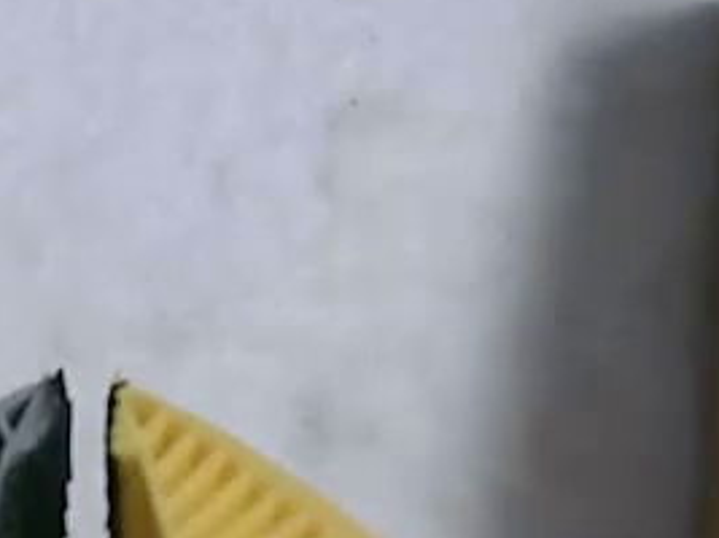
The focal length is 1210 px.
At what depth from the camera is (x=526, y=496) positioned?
20.8cm

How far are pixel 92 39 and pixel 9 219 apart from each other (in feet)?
0.141

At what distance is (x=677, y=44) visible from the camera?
0.259 metres

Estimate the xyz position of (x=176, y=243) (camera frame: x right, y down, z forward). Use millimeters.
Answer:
(-32, -4, 213)

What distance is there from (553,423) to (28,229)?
0.096 meters

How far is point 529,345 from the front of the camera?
0.220m

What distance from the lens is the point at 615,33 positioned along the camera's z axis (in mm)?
257

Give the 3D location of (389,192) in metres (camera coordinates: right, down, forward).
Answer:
(0.005, -0.014, 0.227)

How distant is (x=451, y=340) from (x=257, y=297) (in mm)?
34

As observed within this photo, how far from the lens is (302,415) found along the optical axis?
203 mm

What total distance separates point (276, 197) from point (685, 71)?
3.63 inches

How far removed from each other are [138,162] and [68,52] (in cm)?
2.8

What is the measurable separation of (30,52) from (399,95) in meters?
0.072

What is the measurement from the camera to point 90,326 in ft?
0.666

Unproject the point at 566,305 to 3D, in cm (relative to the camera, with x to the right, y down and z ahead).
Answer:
(3.6, 0.6, 22.6)

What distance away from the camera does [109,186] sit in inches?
8.54

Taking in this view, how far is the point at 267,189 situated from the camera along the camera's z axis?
0.728 feet

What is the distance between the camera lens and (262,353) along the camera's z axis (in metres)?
0.206
